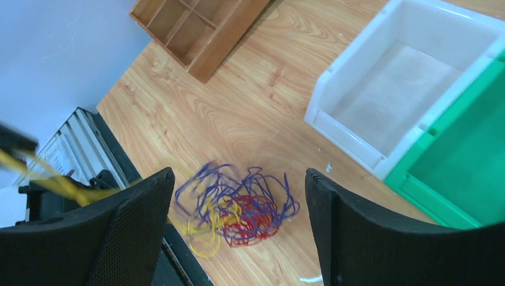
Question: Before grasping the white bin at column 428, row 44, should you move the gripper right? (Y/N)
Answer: Y

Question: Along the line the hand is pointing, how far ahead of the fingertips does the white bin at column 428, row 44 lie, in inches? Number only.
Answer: 8.4

